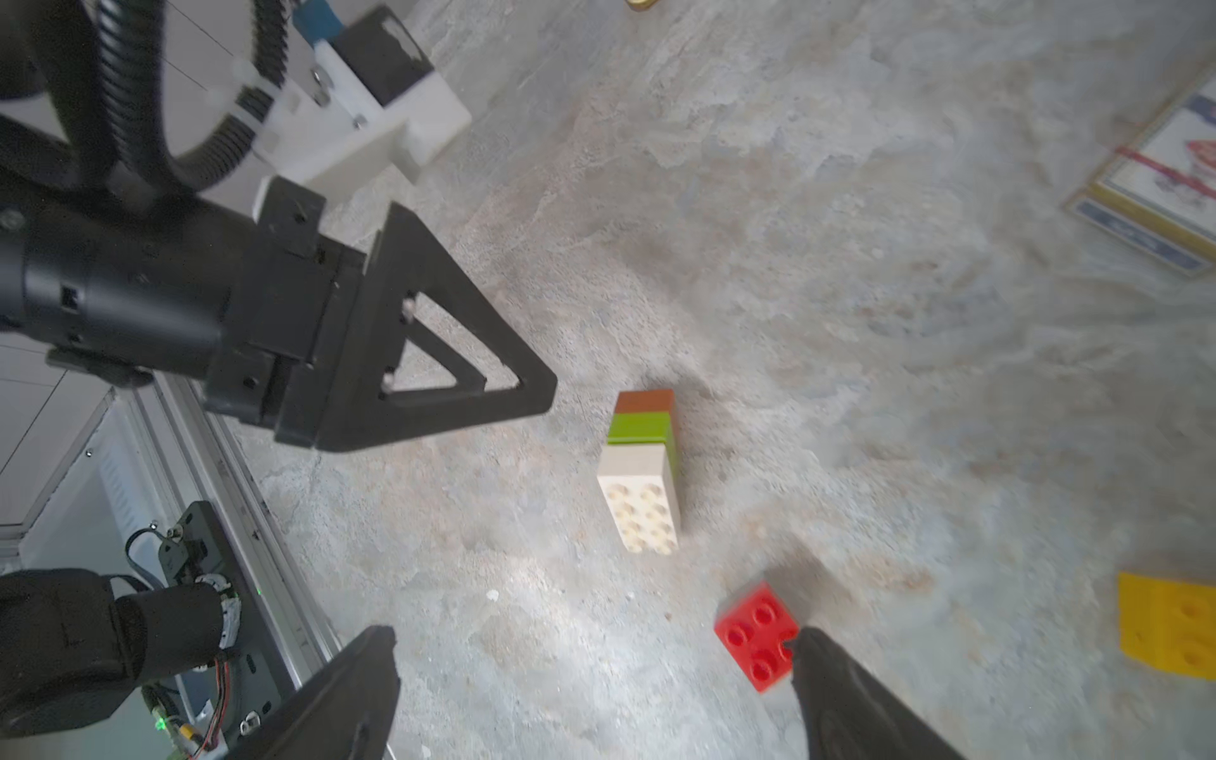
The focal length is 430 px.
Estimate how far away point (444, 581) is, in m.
0.305
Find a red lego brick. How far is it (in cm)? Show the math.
Position in the image: (753, 629)
Edge pixels: (734, 658), (791, 616)
Size in pixels = sqrt((791 - 734)^2 + (658 - 616)^2) = 71 px
Actual size: about 3.2 cm
Depth = focal length * actual size / size in pixels = 430 * 3.2 / 71 = 19.4 cm
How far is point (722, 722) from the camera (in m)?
0.231
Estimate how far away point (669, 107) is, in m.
0.295
